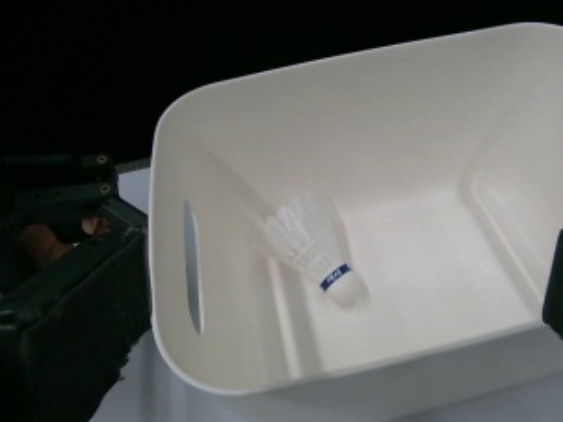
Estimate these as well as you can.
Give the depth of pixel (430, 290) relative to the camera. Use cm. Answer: Estimated at 30.2 cm.
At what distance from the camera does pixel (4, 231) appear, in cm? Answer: Pixel (4, 231) sits about 21.3 cm away.
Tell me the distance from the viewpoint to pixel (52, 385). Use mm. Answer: It's roughly 59 mm from the lens.
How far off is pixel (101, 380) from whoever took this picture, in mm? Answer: 71 mm, roughly.
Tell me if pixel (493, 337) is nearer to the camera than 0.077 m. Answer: No.
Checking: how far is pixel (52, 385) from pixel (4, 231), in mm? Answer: It's about 189 mm.
